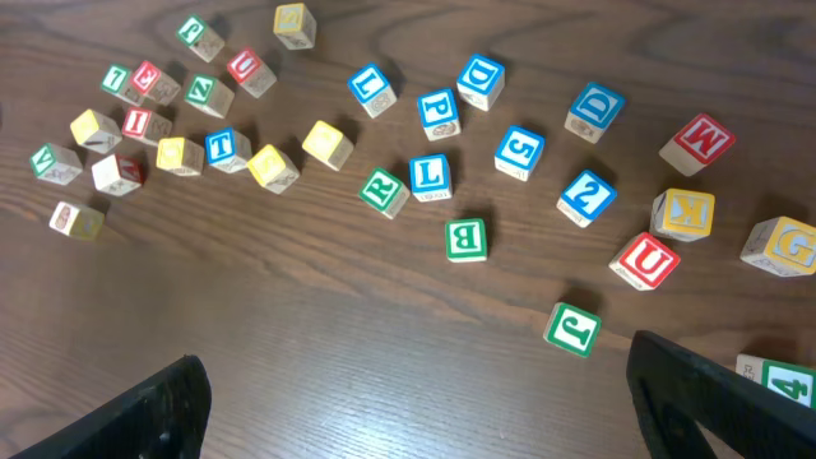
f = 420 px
Query: Would a robot that believes the cube located at 599,103 is further left than the block located at 780,244 in this view be mistaken?
Result: no
Query: Suppose the picture is mirrored left-to-right. Is the block located at 780,244 then to the right or left of the cube located at 599,103?
Result: left
